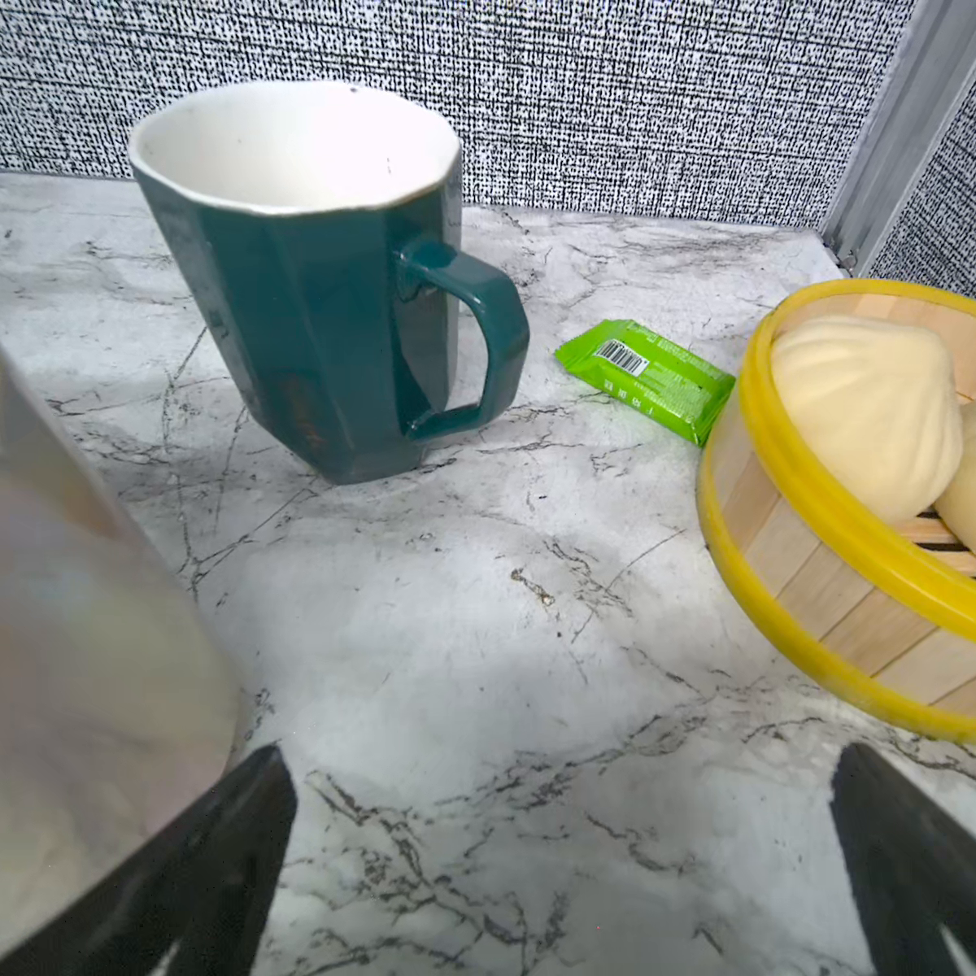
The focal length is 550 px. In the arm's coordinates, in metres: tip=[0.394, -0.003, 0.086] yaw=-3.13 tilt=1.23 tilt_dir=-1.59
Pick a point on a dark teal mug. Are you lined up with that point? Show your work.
Dark teal mug: at (298, 180)
Spot straight below the gripper: (536, 872)
Offset right in the image ≈ -0.094 m
Offset up in the image ≈ 0.161 m
Image right, in the arm's axes = (cos(yaw), sin(yaw)) = (cos(-3.13), sin(-3.13)) = (-1.000, -0.012)
Image up, in the arm's axes = (-sin(yaw), cos(yaw)) = (0.012, -1.000)
Move = offset right × image right + offset up × image up = -0.094 × (-1.000, -0.012) + 0.161 × (0.012, -1.000) = (0.096, -0.160) m
Goal = tip + move = (0.394, -0.003) + (0.096, -0.160) = (0.490, -0.163) m
Length of the move = √(0.096² + (-0.160)²) = 0.187 m
Lined up (within 0.02 m)? 0.187 ≥ 0.02, so no
